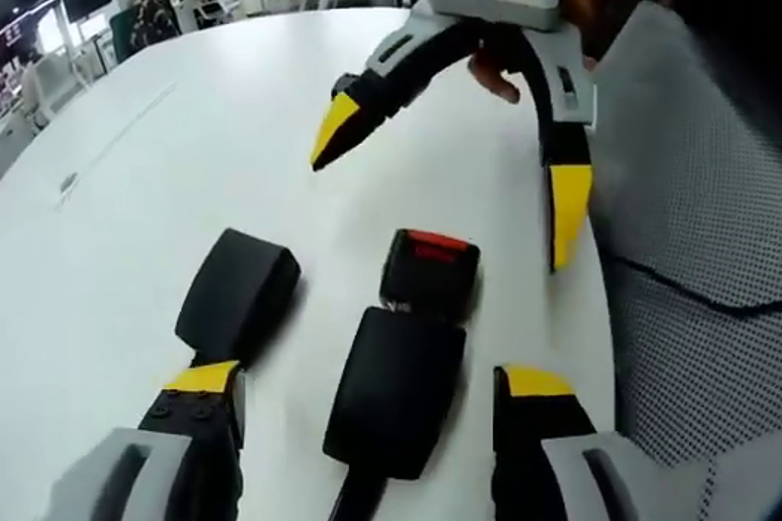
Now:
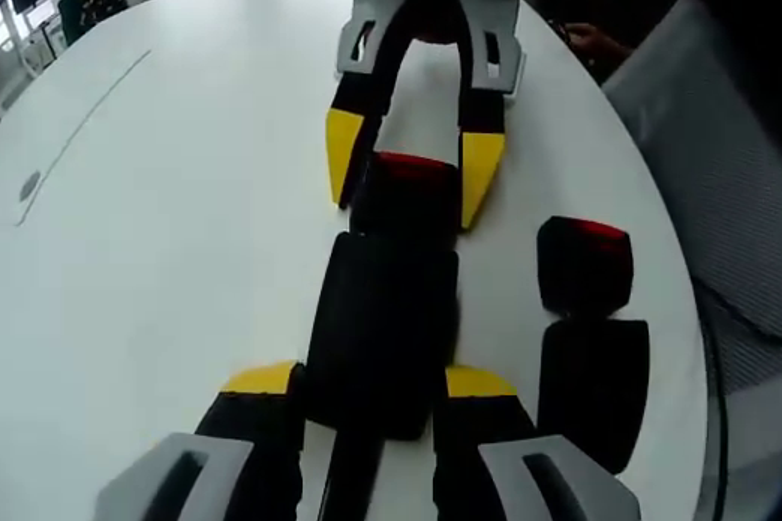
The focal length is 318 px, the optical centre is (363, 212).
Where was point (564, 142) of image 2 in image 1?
[475, 178]
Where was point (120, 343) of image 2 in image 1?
[108, 282]
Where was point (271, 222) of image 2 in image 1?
[215, 221]
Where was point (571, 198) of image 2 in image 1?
[458, 224]
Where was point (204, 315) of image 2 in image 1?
[160, 270]
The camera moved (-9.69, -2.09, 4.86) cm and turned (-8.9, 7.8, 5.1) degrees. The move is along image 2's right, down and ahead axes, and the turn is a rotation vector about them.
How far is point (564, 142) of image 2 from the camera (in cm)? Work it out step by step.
In image 1: (475, 178)
Lens distortion: too large to triangulate
Depth by eye ≈ 20.0 cm
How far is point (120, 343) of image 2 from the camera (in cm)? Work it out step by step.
In image 1: (108, 282)
Lens distortion: too large to triangulate
Depth by eye ≈ 11.8 cm
